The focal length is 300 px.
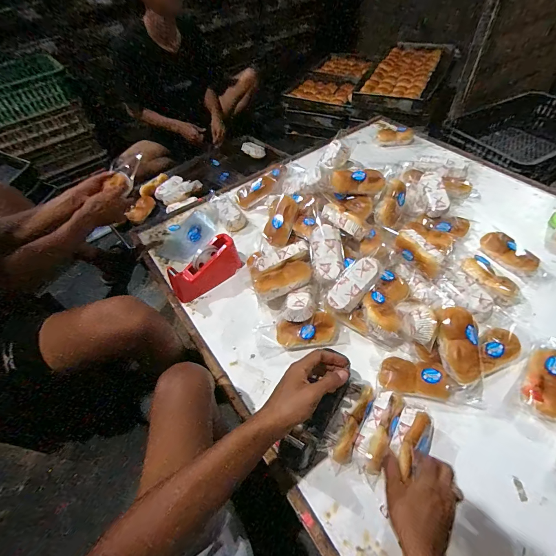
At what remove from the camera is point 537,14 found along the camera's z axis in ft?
3.90

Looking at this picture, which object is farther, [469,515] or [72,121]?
[72,121]

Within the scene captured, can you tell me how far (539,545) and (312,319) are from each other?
20.03 inches

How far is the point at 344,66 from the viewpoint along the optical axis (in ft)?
6.04

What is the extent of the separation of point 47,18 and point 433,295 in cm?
199.8

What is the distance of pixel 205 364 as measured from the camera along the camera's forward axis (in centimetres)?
69.5

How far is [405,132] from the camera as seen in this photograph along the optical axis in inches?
48.69

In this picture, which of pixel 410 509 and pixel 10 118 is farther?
pixel 10 118

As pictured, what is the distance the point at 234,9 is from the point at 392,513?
2000 millimetres

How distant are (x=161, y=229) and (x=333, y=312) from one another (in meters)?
0.66

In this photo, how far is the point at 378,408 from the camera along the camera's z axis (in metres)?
0.56

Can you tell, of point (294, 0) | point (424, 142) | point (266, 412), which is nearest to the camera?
point (266, 412)

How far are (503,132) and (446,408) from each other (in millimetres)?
1421

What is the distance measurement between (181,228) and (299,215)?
0.41 m

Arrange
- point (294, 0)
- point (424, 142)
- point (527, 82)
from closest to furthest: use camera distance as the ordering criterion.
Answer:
point (424, 142)
point (527, 82)
point (294, 0)

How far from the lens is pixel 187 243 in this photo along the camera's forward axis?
977 mm

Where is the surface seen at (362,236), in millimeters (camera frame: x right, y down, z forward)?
(211, -104, 762)

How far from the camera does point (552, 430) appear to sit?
0.55 m

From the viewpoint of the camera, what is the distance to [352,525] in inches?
19.90

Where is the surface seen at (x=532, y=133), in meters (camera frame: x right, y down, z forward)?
(1.150, -0.656, 1.377)

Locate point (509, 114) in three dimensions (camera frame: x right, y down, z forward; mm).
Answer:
(1133, -802, 1491)

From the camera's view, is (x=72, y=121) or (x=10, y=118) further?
(x=72, y=121)

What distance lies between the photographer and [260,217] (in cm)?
103.7
